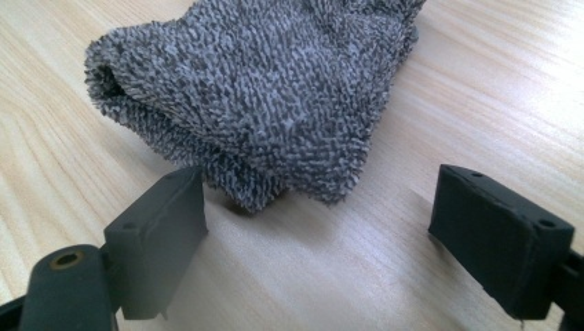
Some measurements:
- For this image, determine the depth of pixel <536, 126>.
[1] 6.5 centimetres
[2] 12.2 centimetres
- 2
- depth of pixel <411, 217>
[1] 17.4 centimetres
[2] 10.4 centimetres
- 2
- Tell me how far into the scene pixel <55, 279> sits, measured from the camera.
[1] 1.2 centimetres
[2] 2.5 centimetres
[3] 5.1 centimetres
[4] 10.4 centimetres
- 3
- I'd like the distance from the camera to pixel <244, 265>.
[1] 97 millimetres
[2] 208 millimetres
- 1
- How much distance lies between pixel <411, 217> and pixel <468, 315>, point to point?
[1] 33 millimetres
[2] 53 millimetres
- 1
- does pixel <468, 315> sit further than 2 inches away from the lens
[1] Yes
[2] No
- 1
